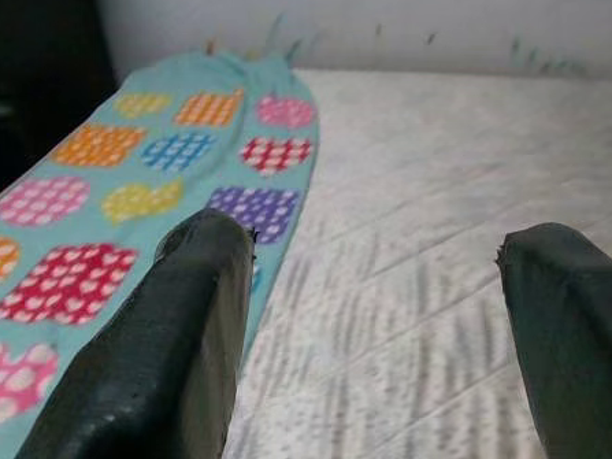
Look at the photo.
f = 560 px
For this image, determine the depth of the spot at pixel (442, 169). Reply in plain English.

The camera sees the spot at pixel (442, 169) at a depth of 35.6in.

What's the z-distance of the spot at pixel (186, 188) from the camera? Reply in plain English.

The photo places the spot at pixel (186, 188) at a depth of 34.7in.

Report the point-to-point distance between the spot at pixel (556, 299) and the spot at pixel (531, 133). Reply in plain English.

The real-world distance between the spot at pixel (556, 299) and the spot at pixel (531, 133) is approximately 39.3in.

